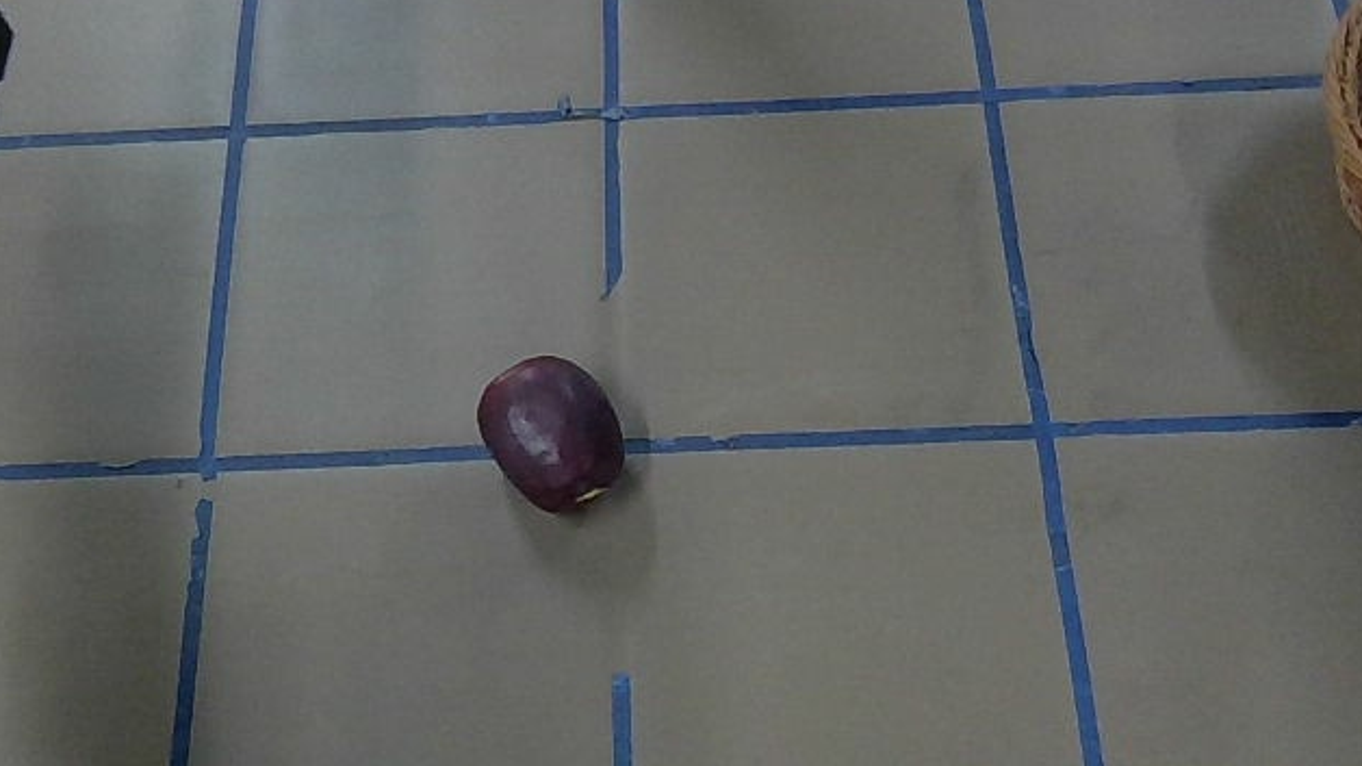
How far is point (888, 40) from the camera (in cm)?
99.2
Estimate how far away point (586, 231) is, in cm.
94.5
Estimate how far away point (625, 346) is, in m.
0.91
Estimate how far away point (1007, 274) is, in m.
0.91
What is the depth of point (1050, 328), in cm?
90.2
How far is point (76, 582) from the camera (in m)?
0.87
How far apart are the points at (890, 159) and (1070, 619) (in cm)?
31.4
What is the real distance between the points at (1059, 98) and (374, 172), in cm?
44.1
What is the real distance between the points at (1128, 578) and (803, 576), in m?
0.18
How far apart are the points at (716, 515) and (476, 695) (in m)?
0.17
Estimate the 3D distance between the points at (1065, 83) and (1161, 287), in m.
0.16
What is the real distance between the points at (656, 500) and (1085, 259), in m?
0.30
